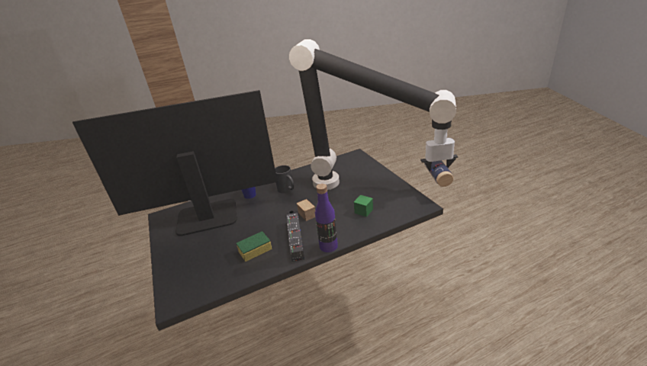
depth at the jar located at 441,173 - 126 cm
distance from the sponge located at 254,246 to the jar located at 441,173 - 69 cm
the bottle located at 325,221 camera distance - 107 cm
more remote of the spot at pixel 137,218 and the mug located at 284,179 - the spot at pixel 137,218
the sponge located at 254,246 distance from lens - 114 cm
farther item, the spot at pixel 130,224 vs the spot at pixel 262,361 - the spot at pixel 130,224
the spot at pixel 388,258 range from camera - 204 cm
